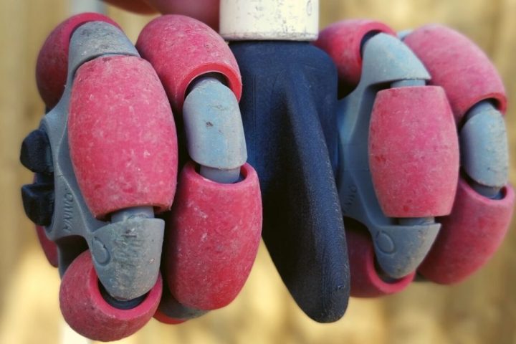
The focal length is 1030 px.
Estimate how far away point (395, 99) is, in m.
0.17
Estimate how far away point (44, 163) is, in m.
0.16
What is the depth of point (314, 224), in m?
0.16
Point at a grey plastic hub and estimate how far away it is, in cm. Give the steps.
Pixel: (72, 216)
Opposite edges: (74, 33), (115, 297)
Size in pixels = √((115 − 74)² + (297 − 33)²) = 267 px
Actual size ≈ 4.0 cm
Distance = focal length × actual size / size in pixels = 1030 × 4.0 / 267 = 15.4 cm
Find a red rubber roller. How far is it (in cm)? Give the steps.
Pixel: (122, 136)
Opposite edges: (111, 56), (132, 206)
Size in pixels = √((132 − 111)² + (206 − 56)²) = 151 px
Actual size ≈ 2.2 cm
Distance = focal length × actual size / size in pixels = 1030 × 2.2 / 151 = 15.0 cm
